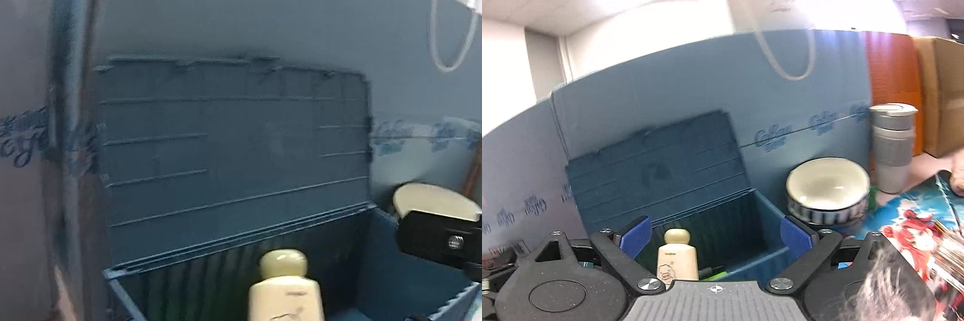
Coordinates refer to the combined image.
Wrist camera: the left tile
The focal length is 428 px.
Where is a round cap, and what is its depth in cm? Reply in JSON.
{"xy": [285, 263], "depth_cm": 25.0}
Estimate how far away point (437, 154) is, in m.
0.417
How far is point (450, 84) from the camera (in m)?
0.375
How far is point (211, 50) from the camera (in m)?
0.219
